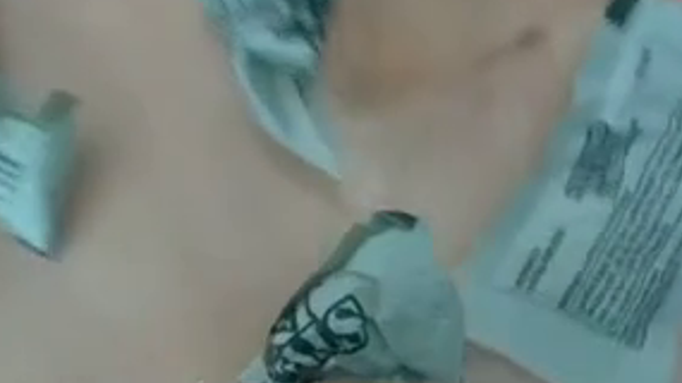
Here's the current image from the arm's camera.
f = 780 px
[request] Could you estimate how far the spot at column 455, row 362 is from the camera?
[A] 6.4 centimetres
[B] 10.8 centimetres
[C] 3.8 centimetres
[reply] B
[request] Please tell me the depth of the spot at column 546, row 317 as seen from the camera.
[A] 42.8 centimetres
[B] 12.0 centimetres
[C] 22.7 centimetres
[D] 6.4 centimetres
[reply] B
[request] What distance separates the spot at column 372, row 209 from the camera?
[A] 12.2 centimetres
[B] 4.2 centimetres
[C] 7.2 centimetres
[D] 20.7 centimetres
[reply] A
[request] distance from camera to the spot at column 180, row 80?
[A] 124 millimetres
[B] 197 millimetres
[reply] A
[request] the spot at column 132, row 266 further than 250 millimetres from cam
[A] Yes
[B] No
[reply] B
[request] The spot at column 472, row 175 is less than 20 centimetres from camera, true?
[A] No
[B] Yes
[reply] B
